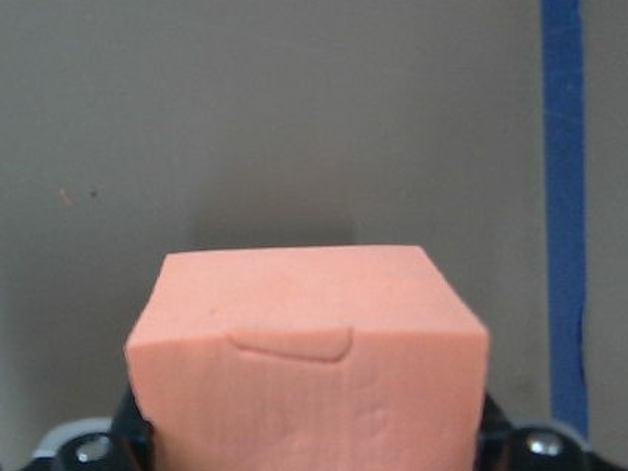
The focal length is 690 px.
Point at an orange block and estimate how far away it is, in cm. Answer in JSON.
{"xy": [307, 379], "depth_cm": 10.9}
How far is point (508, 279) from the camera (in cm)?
18.0
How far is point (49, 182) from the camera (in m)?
0.18
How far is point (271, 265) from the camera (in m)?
0.14
